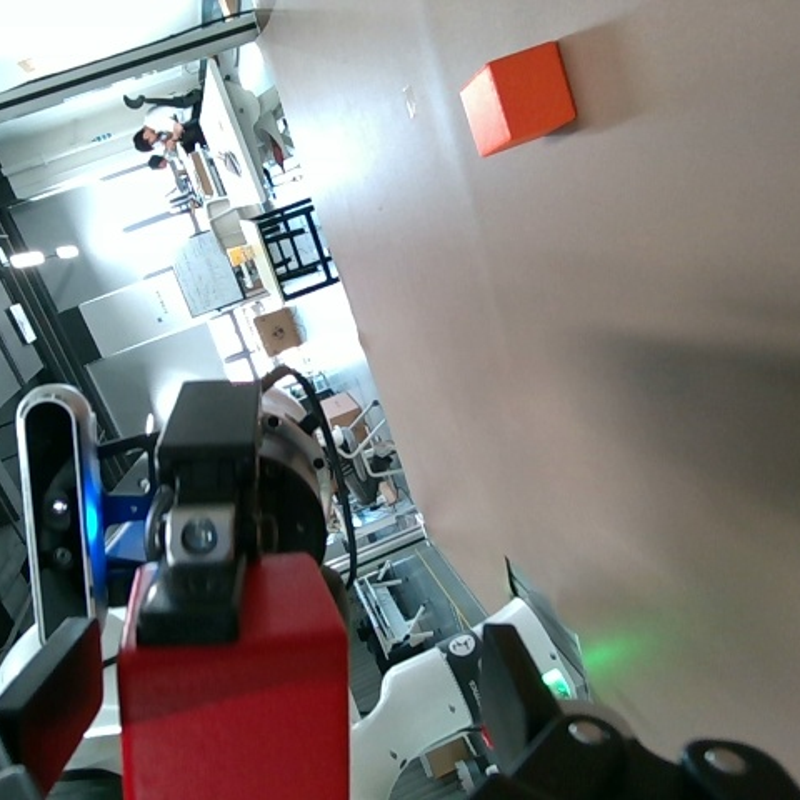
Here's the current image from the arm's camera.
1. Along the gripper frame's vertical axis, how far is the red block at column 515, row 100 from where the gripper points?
22.0 centimetres up
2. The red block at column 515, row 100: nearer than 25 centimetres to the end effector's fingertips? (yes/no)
No
